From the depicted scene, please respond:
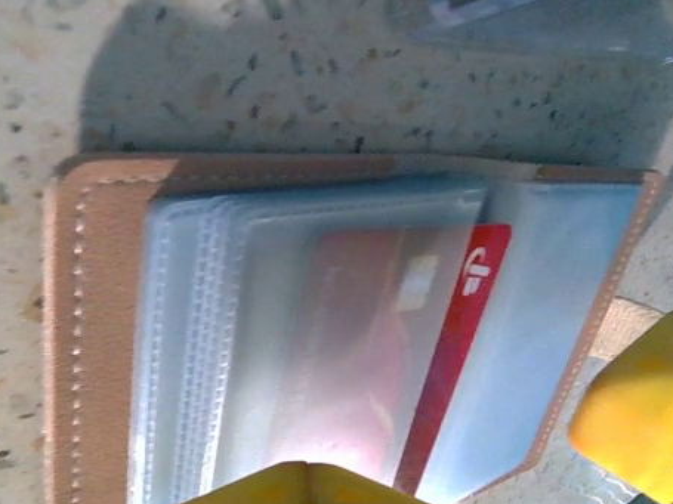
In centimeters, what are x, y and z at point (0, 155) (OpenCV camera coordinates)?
(-3.9, -1.1, 6.4)

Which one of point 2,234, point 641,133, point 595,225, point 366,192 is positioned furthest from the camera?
point 641,133

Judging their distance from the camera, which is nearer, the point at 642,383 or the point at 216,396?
the point at 216,396

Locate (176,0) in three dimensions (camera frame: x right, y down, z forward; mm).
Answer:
(-20, -31, 71)

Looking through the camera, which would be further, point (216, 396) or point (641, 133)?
point (641, 133)

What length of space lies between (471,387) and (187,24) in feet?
0.339

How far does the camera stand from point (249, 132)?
0.085 metres

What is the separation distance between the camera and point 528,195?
124 millimetres

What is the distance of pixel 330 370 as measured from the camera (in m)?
0.098

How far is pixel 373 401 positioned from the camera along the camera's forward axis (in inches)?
4.33

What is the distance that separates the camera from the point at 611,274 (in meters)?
0.167

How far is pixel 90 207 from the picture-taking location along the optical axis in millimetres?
68

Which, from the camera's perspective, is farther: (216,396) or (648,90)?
(648,90)

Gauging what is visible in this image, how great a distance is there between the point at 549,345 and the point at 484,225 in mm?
63

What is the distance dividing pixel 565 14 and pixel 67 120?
10.1 cm

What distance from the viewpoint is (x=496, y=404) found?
5.99 inches

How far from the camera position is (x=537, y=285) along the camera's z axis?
140mm

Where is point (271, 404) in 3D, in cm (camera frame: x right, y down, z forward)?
(-1.1, 2.5, 9.2)

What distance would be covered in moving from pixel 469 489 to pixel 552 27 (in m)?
0.124

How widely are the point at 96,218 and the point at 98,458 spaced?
1.52 inches

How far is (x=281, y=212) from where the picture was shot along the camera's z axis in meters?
0.079

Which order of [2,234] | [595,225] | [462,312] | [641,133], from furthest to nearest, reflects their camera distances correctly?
[641,133] → [595,225] → [462,312] → [2,234]
